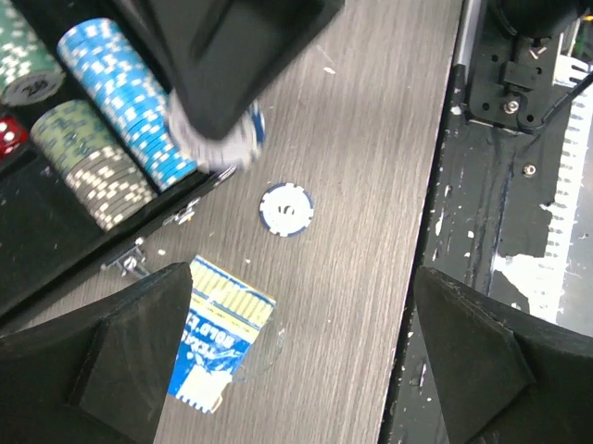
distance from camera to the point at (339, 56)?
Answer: In this image, the depth of the point at (339, 56) is roughly 31.0 centimeters.
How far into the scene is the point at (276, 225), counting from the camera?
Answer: The point at (276, 225) is at a depth of 30.1 centimeters.
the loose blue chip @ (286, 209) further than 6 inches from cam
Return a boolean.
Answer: True
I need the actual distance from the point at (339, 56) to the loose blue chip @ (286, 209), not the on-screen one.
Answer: From the point at (339, 56) to the loose blue chip @ (286, 209) it is 12.6 centimeters.
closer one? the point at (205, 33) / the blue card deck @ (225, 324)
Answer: Looking at the point at (205, 33) and the blue card deck @ (225, 324), the camera sits closer to the point at (205, 33).
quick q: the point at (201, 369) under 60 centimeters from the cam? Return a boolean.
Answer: True
